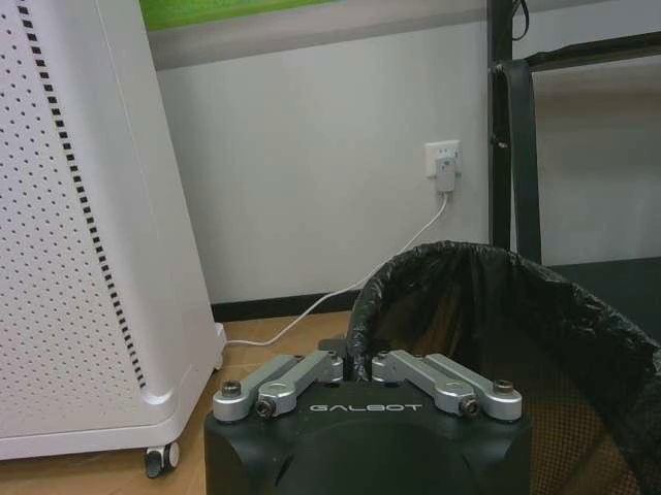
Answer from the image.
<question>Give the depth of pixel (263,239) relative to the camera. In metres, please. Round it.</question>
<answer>Somewhere near 1.11 m.</answer>
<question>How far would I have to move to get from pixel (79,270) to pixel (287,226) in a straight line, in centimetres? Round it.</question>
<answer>I get 59 cm.</answer>
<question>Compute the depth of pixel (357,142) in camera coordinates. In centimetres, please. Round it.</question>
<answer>About 102 cm from the camera.</answer>
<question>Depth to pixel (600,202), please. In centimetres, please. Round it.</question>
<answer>About 104 cm from the camera.</answer>
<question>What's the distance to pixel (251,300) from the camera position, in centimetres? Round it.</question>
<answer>It's 117 cm away.</answer>
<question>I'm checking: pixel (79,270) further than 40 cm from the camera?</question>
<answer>Yes</answer>
